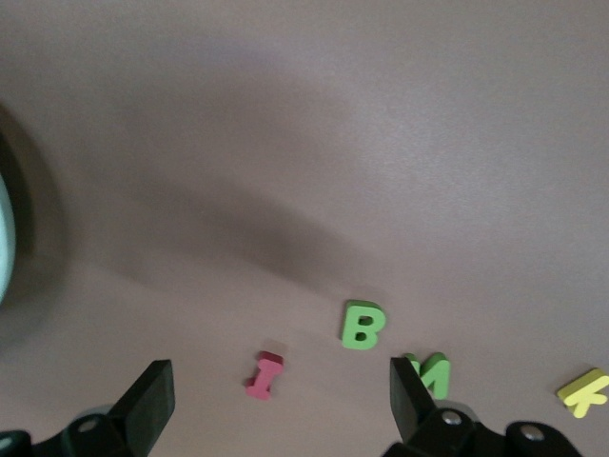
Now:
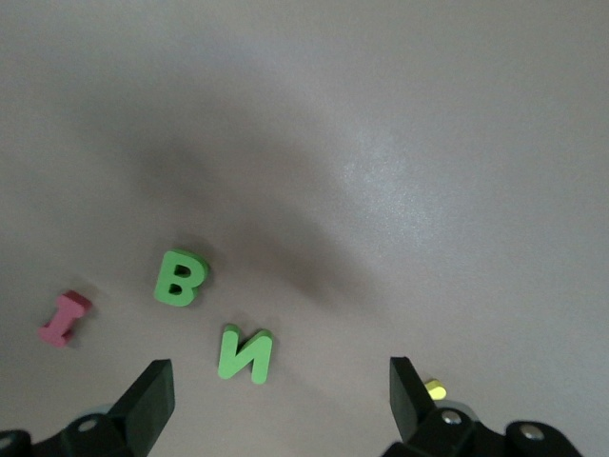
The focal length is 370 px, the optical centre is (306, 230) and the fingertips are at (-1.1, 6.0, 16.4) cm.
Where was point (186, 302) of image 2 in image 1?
[372, 344]
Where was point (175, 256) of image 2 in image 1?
[358, 309]
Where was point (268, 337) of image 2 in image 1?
[445, 359]
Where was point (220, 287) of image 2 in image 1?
[394, 325]
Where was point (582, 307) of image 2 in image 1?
out of view
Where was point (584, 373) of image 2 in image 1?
out of view
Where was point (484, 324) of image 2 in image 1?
out of view
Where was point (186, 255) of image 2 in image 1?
[368, 306]
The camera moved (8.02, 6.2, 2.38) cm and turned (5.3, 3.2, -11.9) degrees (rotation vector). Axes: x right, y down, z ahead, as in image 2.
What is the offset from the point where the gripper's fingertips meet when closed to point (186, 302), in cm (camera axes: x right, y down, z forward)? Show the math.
Same point in image 1: (372, 344)
Lens distortion: small
With the camera's turn undone = (372, 344) rotated by (-5.3, -3.2, 11.9) degrees = (324, 391)
Disparity in x = 324 − 186 = 138 px
Pixels from centre = 324 − 306 = 18 px
Depth = (focal length × move right − pixels from centre × move ahead) ÷ disparity = (370 × 8.02 − 18 × 2.38) ÷ 138 = (2967.4 − 42.84) ÷ 138 = 2924.56 ÷ 138 = 21.2 cm
Right of the camera = (x − centre x) × depth ÷ focal length = (186 − 306) × 21.2 ÷ 370 = -6.9 cm
Down from the camera = (y − centre y) × depth ÷ focal length = (302 − 230) × 21.2 ÷ 370 = 4.1 cm
Offset = (right, down, depth) − fingertips = (-6.9, 4.1, 21.2) − (-1.1, 6.0, 16.4) = (-5.8, -1.9, 4.8) cm
Between the fingers? no
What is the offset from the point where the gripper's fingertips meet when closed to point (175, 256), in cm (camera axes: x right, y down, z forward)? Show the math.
Same point in image 1: (358, 309)
Lens distortion: small
With the camera's turn undone = (358, 309) rotated by (-5.3, -3.2, 11.9) degrees = (317, 352)
Disparity in x = 317 − 175 = 142 px
Pixels from centre = 317 − 306 = 11 px
Depth = (focal length × move right − pixels from centre × move ahead) ÷ disparity = (370 × 8.02 − 11 × 2.38) ÷ 142 = (2967.4 − 26.18) ÷ 142 = 2941.22 ÷ 142 = 20.7 cm
Right of the camera = (x − centre x) × depth ÷ focal length = (175 − 306) × 20.7 ÷ 370 = -7.3 cm
Down from the camera = (y − centre y) × depth ÷ focal length = (256 − 230) × 20.7 ÷ 370 = 1.5 cm
Offset = (right, down, depth) − fingertips = (-7.3, 1.5, 20.7) − (-1.1, 6.0, 16.4) = (-6.2, -4.5, 4.3) cm
Between the fingers? no
